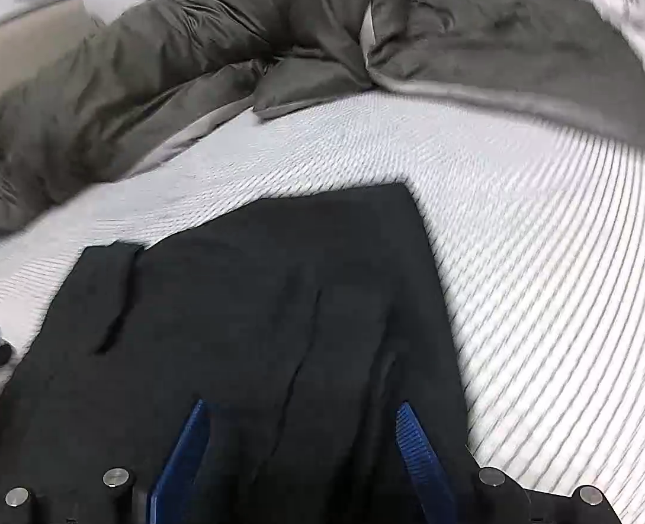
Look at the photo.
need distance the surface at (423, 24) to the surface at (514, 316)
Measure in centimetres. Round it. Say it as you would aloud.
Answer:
Fifty-six centimetres.
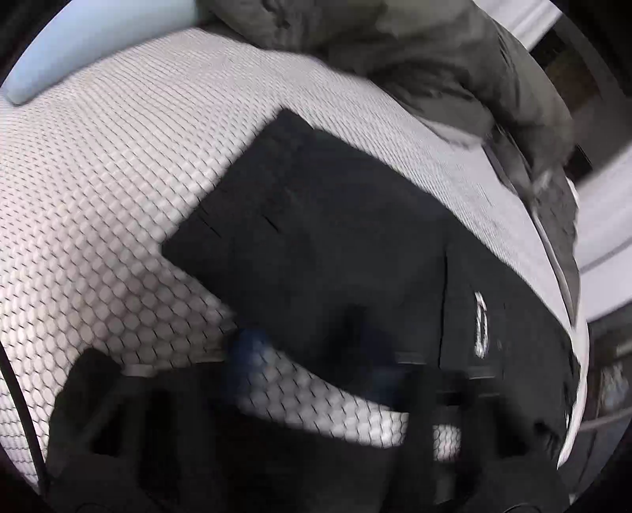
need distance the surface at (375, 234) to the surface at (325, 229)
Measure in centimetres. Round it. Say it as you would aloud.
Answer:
Five centimetres.
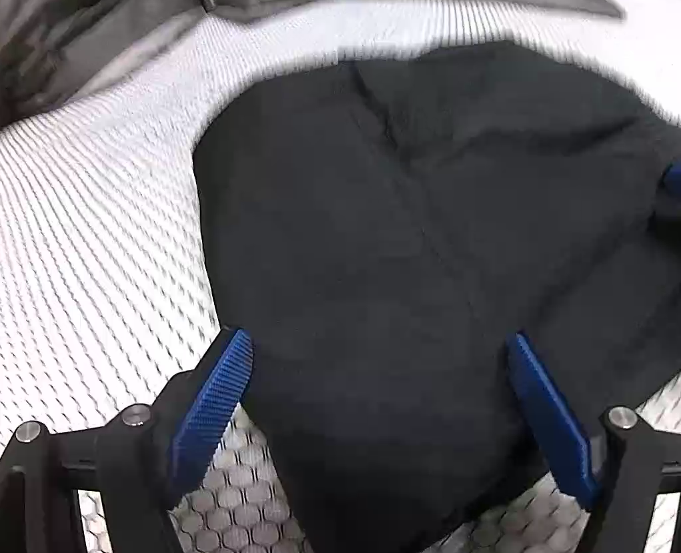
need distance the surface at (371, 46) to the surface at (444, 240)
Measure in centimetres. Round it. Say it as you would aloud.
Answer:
Thirty-five centimetres.
